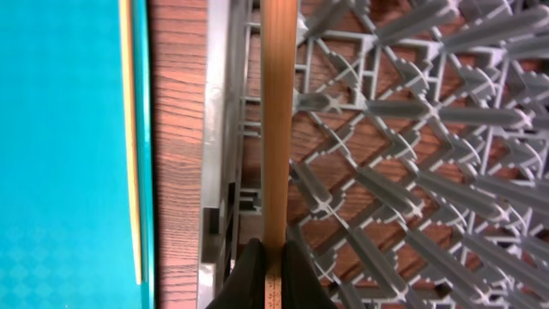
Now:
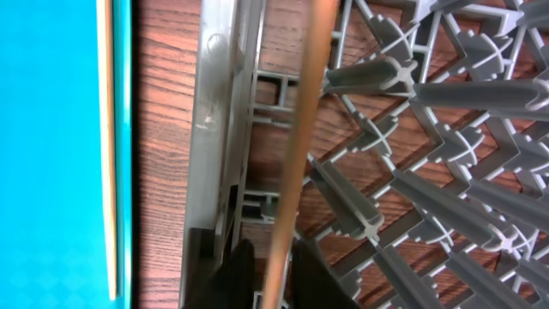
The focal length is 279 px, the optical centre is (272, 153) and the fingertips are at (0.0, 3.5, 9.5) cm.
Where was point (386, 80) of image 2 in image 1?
[323, 105]
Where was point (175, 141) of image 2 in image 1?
[184, 153]
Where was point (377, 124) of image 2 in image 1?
[337, 132]
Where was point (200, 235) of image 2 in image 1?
[209, 214]
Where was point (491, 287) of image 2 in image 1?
[439, 256]
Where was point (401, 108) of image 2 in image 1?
[357, 118]
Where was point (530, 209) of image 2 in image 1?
[456, 191]
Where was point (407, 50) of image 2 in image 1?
[354, 76]
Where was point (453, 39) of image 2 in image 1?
[393, 64]
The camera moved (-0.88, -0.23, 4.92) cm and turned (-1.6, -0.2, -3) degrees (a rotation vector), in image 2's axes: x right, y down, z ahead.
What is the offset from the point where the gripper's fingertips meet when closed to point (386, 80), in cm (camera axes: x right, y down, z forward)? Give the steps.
Same point in image 1: (323, 105)
Lens distortion: small
Corrected for the turn = (323, 105) rotated by (1.6, 0.2, 3) degrees = (327, 100)
Parallax in x = 327 - 386 = -59 px
Pixels from centre = 327 - 272 = 55 px
Depth = (focal length · move right - pixels from centre · move ahead) / parallax = (279 · (-0.88) - 55 · 4.92) / (-59) = (-245.52 - 270.6) / (-59) = -516.12 / (-59) = 8.7 cm
Right of the camera = (x - centre x) · depth / focal length = (386 - 272) · 8.7 / 279 = 3.6 cm
Down from the camera = (y - centre y) · depth / focal length = (80 - 153) · 8.7 / 279 = -2.3 cm
Offset = (right, down, depth) - fingertips = (3.6, -2.3, 8.7) - (0.0, 3.5, 9.5) = (3.6, -5.8, -0.8) cm
If I closed now, would that point be between the fingertips? no
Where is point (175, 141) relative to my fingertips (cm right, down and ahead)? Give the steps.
Same point in image 1: (184, 153)
Lens distortion: small
Corrected for the turn = (184, 153) rotated by (1.6, 0.2, 3) degrees = (185, 141)
Parallax in x = 185 - 175 = 10 px
Pixels from centre = 185 - 272 = -87 px
Depth = (focal length · move right - pixels from centre · move ahead) / parallax = (279 · (-0.88) - (-87) · 4.92) / 10 = (-245.52 - (-428.04)) / 10 = 182.52 / 10 = 18.3 cm
Right of the camera = (x - centre x) · depth / focal length = (175 - 272) · 18.3 / 279 = -6.4 cm
Down from the camera = (y - centre y) · depth / focal length = (141 - 153) · 18.3 / 279 = -0.8 cm
Offset = (right, down, depth) - fingertips = (-6.4, -0.8, 18.3) - (0.0, 3.5, 9.5) = (-6.4, -4.3, 8.8) cm
If I closed now, would that point be between the fingertips? no
